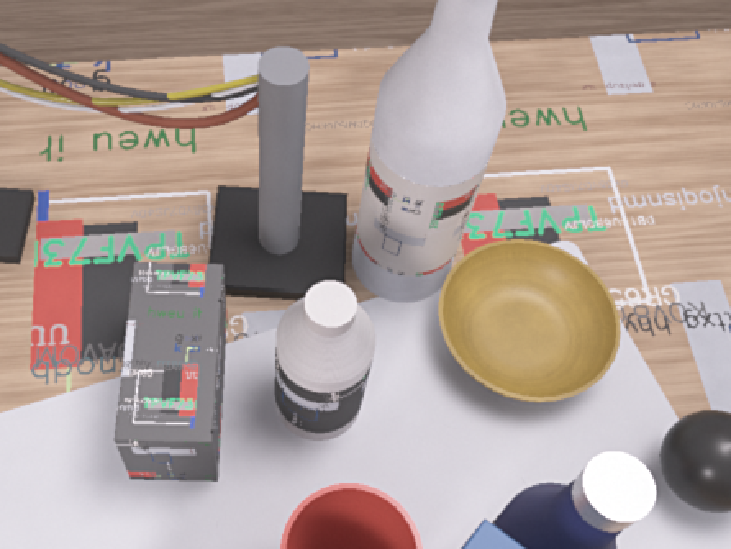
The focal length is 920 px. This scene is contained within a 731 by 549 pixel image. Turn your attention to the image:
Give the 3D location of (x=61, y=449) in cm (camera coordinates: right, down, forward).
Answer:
(-20.7, 12.0, 61.4)

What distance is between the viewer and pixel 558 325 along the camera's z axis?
69.6cm

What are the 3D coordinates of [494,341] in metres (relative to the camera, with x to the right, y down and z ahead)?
(0.093, 0.049, 0.684)

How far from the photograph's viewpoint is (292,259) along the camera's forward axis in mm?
689

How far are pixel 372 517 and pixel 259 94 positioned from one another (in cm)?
25.7

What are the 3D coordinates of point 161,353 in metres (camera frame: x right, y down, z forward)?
(-0.128, 0.049, 0.571)

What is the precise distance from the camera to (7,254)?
669 mm

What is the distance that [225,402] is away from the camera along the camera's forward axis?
0.64 metres

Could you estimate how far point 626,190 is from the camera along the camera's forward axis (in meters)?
0.77

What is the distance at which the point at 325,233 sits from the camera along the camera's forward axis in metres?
0.70

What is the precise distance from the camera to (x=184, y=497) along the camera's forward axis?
0.61m

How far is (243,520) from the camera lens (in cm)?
60.3

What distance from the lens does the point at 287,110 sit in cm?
54.9
